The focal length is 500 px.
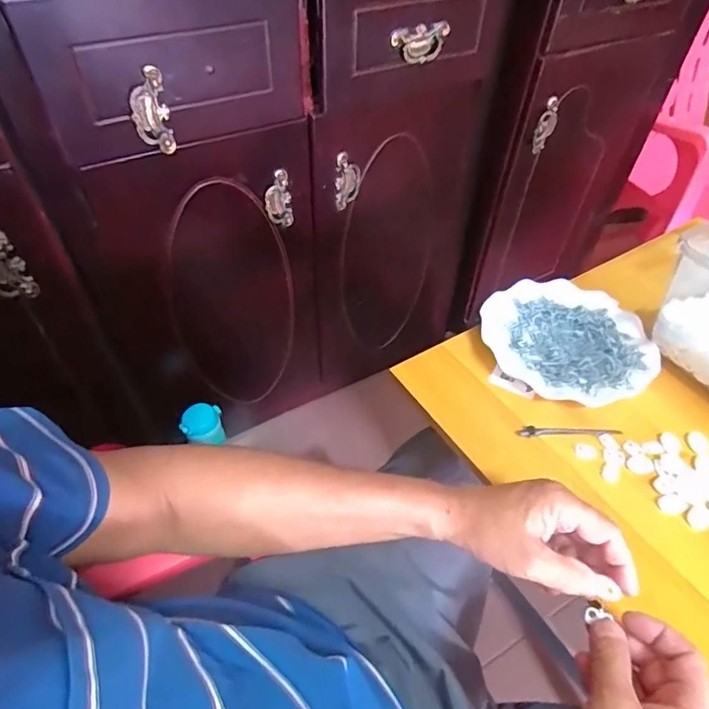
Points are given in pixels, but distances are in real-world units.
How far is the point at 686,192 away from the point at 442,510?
3.307ft

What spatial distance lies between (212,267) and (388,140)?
329mm

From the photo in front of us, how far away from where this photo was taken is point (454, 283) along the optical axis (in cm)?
104.8

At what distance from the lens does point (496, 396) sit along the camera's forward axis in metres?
0.538

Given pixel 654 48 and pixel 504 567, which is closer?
pixel 504 567

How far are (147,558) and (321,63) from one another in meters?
0.580

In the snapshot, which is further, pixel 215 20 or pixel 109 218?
pixel 109 218

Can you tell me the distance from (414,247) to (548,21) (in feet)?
1.380

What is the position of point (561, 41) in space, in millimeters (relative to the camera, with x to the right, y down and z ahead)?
(308, -466, 741)

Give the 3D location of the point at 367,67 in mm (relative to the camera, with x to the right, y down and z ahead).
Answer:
(17, -371, 643)

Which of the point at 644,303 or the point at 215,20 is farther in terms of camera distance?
the point at 644,303

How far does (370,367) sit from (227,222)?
532mm

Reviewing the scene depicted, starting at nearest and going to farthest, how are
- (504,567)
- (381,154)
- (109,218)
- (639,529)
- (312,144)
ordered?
(504,567), (639,529), (109,218), (312,144), (381,154)

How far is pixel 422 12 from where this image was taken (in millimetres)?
633

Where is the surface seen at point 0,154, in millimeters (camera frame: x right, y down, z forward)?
(-330, -187, 465)

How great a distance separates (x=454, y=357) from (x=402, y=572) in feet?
0.760

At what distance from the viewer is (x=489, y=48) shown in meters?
0.706

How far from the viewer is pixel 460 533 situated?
37.6 cm

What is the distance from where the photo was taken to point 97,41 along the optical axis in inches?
18.56

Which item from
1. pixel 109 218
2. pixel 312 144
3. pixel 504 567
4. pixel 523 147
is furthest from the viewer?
pixel 523 147

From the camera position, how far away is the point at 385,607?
17.59 inches

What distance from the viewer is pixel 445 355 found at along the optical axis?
0.566 meters

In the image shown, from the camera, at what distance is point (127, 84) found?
506 millimetres
